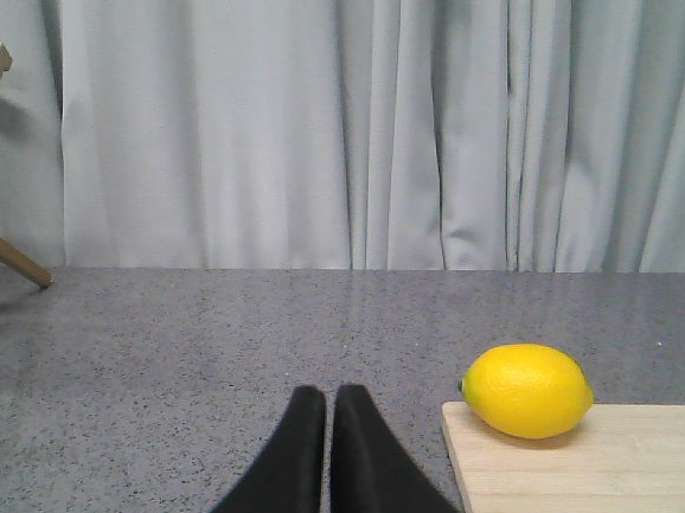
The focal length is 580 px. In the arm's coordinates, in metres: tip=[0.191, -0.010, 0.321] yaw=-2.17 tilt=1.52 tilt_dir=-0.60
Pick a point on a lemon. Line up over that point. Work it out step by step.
Lemon: pixel (529, 390)
Spot straight below the gripper: below the picture
Gap right in the picture ~ 0.143 m
Gap up in the picture ~ 0.233 m
Picture right, in the arm's axes = (cos(yaw), sin(yaw)) = (cos(-2.17), sin(-2.17)) = (-0.564, -0.826)
Picture up, in the arm's axes = (-sin(yaw), cos(yaw)) = (0.826, -0.564)
Move = gap right * picture right + gap up * picture up = 0.143 * (-0.564, -0.826) + 0.233 * (0.826, -0.564) = (0.112, -0.250) m
Target = tip + move = (0.191, -0.010) + (0.112, -0.250) = (0.303, -0.260) m
Distance to move = sqrt(0.112**2 + (-0.250)**2) = 0.274 m
Already lined up (within 0.02 m)? 0.274 >= 0.02, so no
